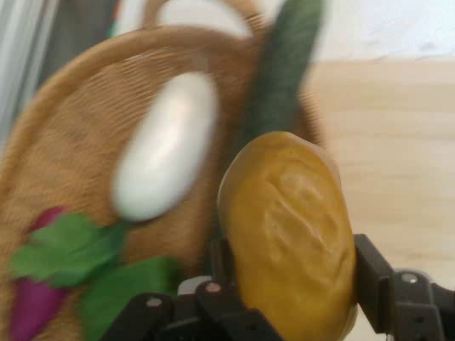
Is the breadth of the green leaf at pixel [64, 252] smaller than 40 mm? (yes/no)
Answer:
no
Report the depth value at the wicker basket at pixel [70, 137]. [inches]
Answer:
Somewhere near 18.2 in.
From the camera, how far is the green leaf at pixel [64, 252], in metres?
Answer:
0.410 m.
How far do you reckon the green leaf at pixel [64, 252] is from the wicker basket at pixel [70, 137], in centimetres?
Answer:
They're about 11.0 cm apart.
